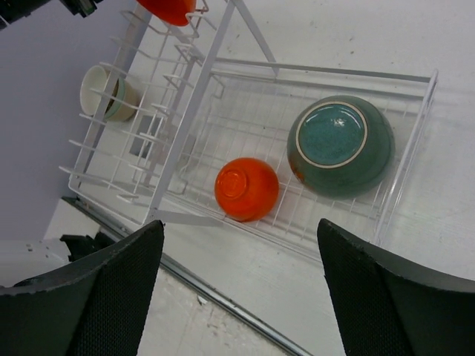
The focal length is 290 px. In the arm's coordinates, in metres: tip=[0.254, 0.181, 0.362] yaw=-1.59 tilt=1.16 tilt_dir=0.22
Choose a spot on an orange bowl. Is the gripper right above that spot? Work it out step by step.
Orange bowl: pixel (246, 188)
Spot straight below the gripper: (348, 238)
Offset right in the image ~ -0.126 m
Offset up in the image ~ 0.072 m
Image right, in the arm's axes = (cos(yaw), sin(yaw)) = (cos(-1.59), sin(-1.59)) = (-0.019, -1.000)
Image up, in the arm's axes = (-sin(yaw), cos(yaw)) = (1.000, -0.019)
Move = offset right * image right + offset up * image up = -0.126 * (-0.019, -1.000) + 0.072 * (1.000, -0.019) = (0.074, 0.125) m
Goal = tip + move = (0.254, 0.181) + (0.074, 0.125) = (0.328, 0.306) m
Distance to move = sqrt(0.074**2 + 0.125**2) = 0.145 m
Lined up (within 0.02 m)? 0.145 >= 0.02, so no
